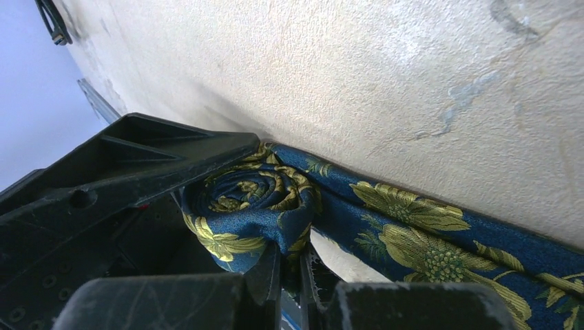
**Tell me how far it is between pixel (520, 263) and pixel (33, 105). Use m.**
approx. 0.777m

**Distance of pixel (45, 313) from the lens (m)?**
approx. 0.131m

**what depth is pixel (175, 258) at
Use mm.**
approx. 198mm

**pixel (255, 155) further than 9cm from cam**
yes

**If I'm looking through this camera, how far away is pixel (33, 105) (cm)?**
approx. 57.8cm

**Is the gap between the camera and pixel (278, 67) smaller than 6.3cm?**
no

